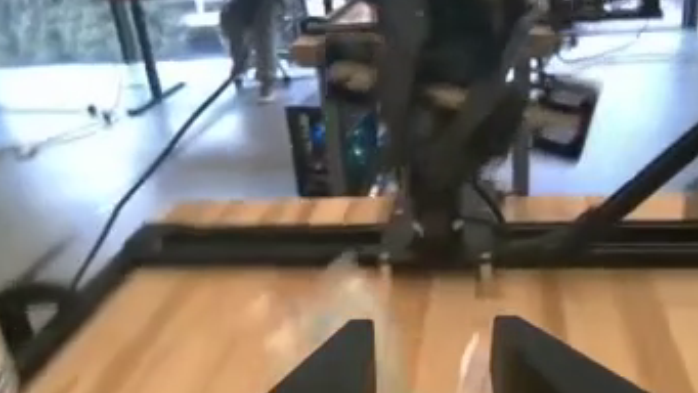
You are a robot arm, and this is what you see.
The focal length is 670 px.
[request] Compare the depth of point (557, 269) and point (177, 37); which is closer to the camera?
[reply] point (557, 269)
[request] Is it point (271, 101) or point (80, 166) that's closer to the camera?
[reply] point (80, 166)
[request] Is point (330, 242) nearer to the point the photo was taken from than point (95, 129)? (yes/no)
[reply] yes
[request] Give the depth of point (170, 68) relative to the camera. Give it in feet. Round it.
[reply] 16
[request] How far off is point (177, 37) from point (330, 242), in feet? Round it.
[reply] 14
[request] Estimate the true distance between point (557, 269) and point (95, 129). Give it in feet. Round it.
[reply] 13
